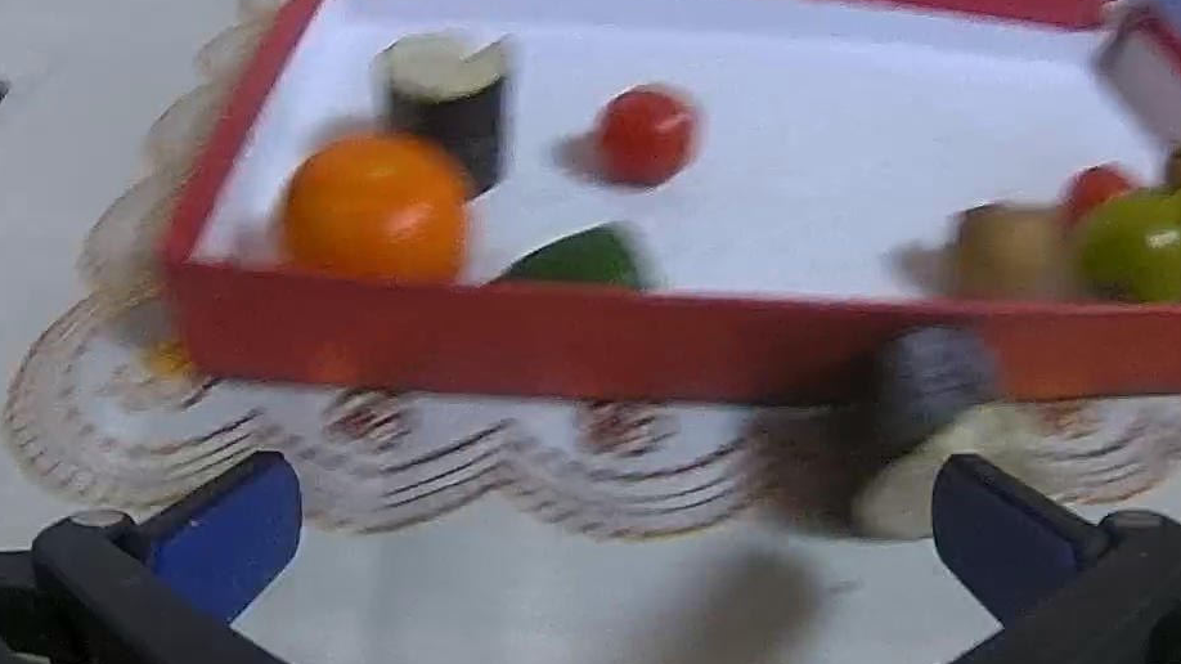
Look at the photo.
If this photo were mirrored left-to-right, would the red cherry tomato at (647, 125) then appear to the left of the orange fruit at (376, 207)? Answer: yes
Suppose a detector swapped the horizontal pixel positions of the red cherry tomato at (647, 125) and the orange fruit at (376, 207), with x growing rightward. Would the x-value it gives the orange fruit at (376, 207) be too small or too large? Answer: too large
